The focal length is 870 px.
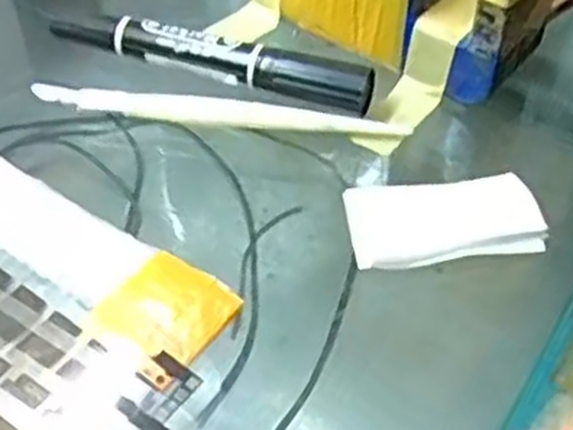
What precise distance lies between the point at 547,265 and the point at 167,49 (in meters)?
0.293

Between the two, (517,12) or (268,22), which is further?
(268,22)

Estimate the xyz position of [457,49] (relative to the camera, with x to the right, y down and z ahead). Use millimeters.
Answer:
(69, -66, 345)

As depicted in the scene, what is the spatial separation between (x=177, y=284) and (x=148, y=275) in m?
0.010

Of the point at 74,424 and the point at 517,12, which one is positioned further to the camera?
the point at 517,12

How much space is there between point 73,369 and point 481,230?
0.145 metres

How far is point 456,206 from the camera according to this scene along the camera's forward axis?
1.047 feet

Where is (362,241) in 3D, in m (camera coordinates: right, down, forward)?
(0.027, 0.009, 0.307)

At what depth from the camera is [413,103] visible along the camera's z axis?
1.189ft

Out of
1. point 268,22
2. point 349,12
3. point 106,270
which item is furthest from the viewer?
point 268,22

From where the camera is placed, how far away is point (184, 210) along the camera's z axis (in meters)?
0.555

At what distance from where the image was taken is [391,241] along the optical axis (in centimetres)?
30.5

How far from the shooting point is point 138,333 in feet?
0.919

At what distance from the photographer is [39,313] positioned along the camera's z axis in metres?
0.287

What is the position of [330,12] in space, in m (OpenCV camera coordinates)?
(0.019, -0.087, 0.375)

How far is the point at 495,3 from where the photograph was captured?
31.7 centimetres

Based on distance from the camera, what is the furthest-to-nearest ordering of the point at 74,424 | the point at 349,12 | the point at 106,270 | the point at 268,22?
the point at 268,22 > the point at 349,12 > the point at 106,270 > the point at 74,424

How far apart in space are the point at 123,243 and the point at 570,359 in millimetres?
158

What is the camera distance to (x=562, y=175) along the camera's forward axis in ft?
1.895

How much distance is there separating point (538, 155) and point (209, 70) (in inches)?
11.77

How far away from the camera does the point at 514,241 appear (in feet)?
0.995

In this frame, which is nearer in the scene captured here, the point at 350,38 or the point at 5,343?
the point at 5,343

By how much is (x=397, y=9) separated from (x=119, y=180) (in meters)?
0.256
